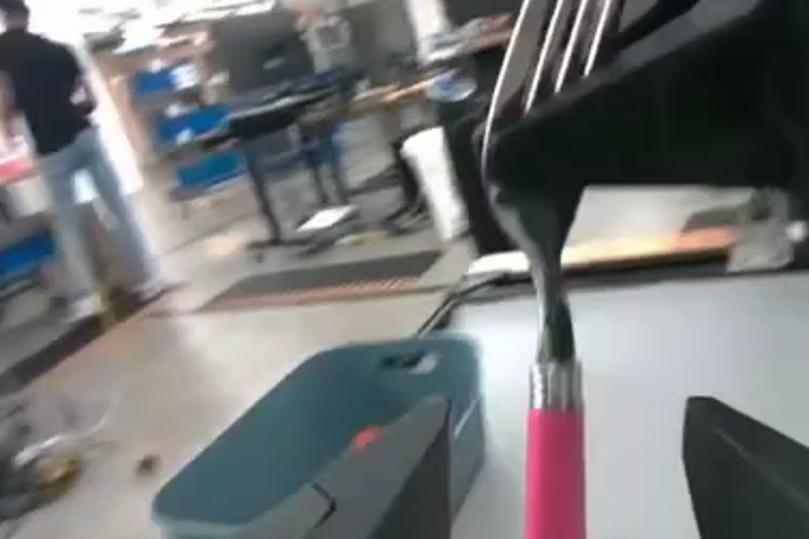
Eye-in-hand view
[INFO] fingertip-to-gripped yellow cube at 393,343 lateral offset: No gripped yellow cube visible.
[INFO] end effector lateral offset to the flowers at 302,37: Flowers not visible.
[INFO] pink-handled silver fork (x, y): 553,375
